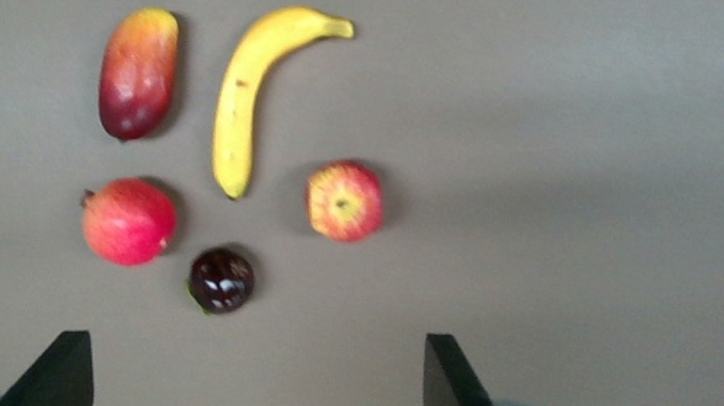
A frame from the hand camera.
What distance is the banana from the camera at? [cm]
49.1
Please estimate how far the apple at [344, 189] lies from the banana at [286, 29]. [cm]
14.7
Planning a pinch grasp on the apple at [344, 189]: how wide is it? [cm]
6.3
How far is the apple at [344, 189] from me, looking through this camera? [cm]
47.1
